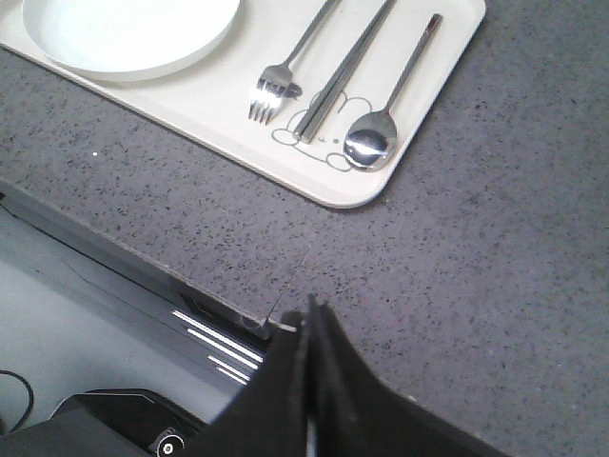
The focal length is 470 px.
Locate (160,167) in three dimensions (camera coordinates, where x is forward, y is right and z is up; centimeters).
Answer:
(34.7, -10.4, 3.7)

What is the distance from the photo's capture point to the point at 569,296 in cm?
29.9

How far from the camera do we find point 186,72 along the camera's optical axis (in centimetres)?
38.9

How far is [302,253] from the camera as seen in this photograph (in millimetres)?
313

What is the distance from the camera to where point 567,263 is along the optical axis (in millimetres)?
311

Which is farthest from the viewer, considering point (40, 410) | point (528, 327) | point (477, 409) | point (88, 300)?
point (88, 300)

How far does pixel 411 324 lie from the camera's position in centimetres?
29.1

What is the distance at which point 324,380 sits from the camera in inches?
3.21

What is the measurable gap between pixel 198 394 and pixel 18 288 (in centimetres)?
54.0

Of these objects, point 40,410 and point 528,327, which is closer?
point 528,327

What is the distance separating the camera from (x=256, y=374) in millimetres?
84

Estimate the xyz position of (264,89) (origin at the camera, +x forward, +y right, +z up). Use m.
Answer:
(0.369, -0.029, 0.100)

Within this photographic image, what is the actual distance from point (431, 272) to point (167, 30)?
0.302m

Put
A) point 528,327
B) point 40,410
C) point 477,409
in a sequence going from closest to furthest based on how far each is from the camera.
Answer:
point 477,409, point 528,327, point 40,410

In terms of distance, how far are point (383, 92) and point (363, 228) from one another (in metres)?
0.126

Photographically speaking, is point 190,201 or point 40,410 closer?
point 190,201

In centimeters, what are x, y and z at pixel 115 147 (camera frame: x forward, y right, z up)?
(35.5, -14.0, 5.3)

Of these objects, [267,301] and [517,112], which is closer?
[267,301]

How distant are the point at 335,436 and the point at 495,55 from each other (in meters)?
0.409

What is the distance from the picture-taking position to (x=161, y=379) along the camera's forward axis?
1.092m

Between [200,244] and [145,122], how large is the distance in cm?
11.7

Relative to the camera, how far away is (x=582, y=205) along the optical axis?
1.089 feet

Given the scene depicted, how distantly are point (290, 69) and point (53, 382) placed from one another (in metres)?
1.027
